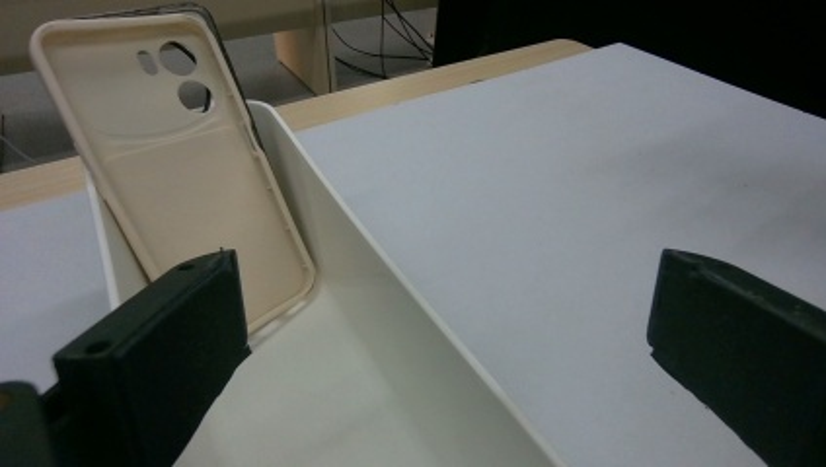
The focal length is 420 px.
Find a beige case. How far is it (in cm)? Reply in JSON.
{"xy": [135, 71], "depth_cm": 20.9}
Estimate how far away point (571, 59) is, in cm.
57.7
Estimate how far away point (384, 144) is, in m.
0.40
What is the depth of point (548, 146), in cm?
41.0
